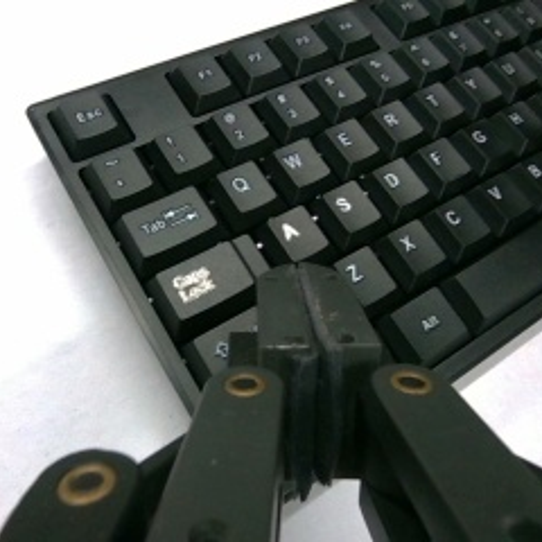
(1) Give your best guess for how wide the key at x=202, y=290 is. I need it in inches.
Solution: 0.7 in
